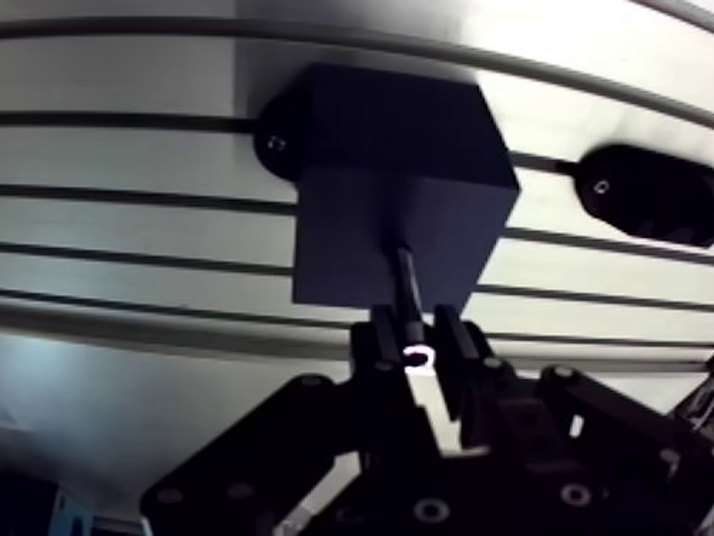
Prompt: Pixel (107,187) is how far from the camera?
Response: about 10.4in

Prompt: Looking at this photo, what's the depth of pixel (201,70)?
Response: about 8.6in

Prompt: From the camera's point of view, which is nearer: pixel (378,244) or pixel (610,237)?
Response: pixel (378,244)

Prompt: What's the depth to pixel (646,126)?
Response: about 9.5in

